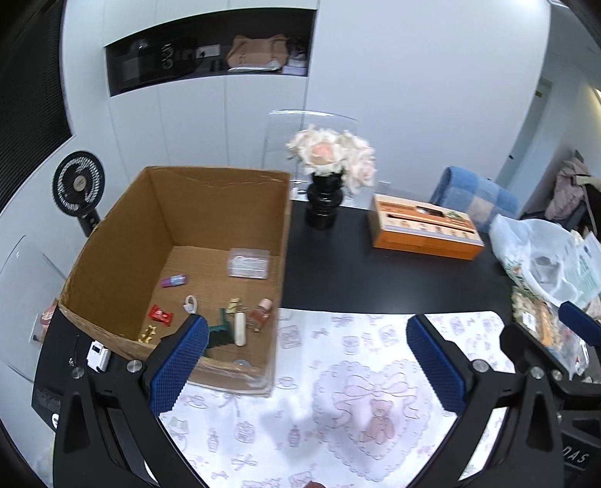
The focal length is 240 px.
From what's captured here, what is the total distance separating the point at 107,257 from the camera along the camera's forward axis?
258 millimetres

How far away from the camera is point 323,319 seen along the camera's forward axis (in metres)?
0.42

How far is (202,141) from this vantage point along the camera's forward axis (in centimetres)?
117.0

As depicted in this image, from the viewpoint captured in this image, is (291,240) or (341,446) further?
(291,240)

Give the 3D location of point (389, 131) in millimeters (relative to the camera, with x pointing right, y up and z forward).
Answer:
(472, 602, 1100)

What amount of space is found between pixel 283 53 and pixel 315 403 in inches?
60.37

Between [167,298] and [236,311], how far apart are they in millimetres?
143

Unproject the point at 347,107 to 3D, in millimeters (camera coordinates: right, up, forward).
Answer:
(232, 686, 1027)

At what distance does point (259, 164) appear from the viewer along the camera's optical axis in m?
1.28

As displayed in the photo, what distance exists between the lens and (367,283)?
478mm

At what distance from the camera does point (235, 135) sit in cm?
115.6

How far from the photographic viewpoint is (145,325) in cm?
35.0

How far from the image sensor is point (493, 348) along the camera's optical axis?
372mm

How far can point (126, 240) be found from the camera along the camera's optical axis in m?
0.30

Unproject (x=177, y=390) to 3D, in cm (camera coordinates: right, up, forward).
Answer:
(-5.1, -5.9, 7.3)

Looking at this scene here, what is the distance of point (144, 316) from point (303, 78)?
112.9 cm

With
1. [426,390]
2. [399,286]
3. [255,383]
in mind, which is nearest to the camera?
[255,383]

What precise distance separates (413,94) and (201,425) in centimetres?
143.7

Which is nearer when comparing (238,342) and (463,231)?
(238,342)

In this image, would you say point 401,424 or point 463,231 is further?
point 463,231

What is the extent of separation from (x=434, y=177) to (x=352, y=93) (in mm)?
737

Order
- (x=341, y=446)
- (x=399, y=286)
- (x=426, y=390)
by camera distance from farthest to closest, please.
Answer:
1. (x=399, y=286)
2. (x=426, y=390)
3. (x=341, y=446)

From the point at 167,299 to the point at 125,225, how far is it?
0.17 metres
